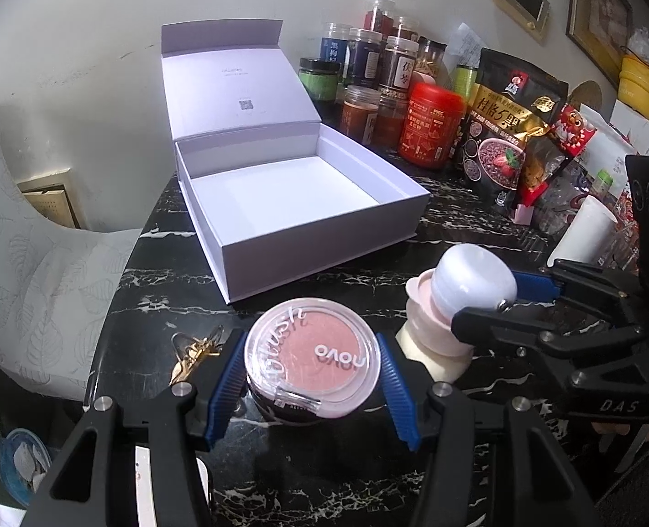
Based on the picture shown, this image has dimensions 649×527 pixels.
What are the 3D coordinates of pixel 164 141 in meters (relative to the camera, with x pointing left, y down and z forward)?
(0.380, -0.293, 0.547)

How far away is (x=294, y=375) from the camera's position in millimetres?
102

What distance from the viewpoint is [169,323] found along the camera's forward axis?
0.193 m

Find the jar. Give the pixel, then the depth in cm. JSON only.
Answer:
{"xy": [473, 282], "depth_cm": 12.3}

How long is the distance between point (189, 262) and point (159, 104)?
501 mm

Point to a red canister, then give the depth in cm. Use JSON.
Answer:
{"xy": [431, 127], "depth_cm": 42.9}

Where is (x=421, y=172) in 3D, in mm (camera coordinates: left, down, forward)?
(-180, -165, 475)

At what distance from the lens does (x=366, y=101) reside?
407mm

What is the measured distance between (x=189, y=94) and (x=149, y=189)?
41.0 centimetres

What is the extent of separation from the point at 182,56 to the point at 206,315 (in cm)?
43.6

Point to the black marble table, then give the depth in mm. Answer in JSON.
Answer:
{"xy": [304, 492], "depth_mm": 126}

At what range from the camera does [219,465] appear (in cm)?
12.9

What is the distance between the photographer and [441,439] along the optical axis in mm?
57

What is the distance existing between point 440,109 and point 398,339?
0.419m

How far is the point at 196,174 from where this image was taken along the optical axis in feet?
1.133

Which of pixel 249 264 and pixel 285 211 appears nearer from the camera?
pixel 249 264

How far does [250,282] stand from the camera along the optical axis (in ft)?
0.709

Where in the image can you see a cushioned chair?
[16, 250]

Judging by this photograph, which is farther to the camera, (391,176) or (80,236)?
(80,236)

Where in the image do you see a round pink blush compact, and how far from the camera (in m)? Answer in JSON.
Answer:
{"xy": [313, 359], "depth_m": 0.108}

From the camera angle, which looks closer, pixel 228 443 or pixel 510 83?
pixel 228 443

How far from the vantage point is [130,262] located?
22.9cm
